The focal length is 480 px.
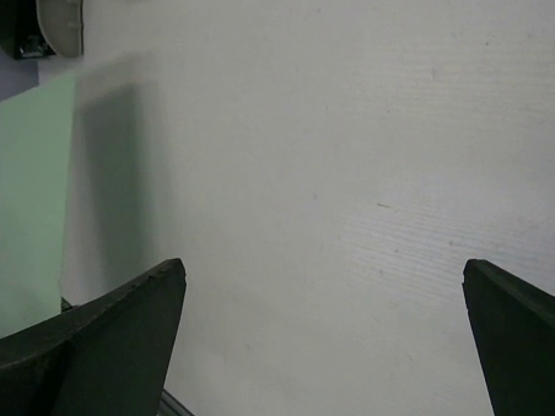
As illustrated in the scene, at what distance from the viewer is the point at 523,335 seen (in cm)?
9.9

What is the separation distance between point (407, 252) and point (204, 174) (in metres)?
0.232

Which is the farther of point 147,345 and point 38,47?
point 38,47

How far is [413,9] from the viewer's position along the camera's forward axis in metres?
0.270

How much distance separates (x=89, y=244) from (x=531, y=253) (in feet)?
2.044

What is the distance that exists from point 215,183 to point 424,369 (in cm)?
24.6

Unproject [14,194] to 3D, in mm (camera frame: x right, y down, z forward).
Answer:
(-290, -15, 563)

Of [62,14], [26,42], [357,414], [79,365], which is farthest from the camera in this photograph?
[26,42]

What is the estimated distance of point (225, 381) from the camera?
47.4 cm

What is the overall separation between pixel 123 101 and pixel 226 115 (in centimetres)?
20.9

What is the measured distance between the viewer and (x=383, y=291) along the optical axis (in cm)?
31.1

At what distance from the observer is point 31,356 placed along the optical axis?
0.082 meters

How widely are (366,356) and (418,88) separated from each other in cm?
18.1

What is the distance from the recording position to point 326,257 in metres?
0.349

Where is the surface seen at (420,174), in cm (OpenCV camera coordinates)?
(8.5, -2.0, 27.9)

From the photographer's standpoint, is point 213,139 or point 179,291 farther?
point 213,139

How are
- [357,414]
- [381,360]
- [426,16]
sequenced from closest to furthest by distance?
1. [426,16]
2. [381,360]
3. [357,414]

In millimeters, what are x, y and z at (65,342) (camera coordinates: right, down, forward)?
(-37, 24, 89)

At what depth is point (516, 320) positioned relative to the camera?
0.104 m

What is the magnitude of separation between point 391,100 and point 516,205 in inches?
3.90

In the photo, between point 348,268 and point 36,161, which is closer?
point 348,268

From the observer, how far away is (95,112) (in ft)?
2.123

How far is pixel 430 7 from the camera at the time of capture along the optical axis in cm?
26.2
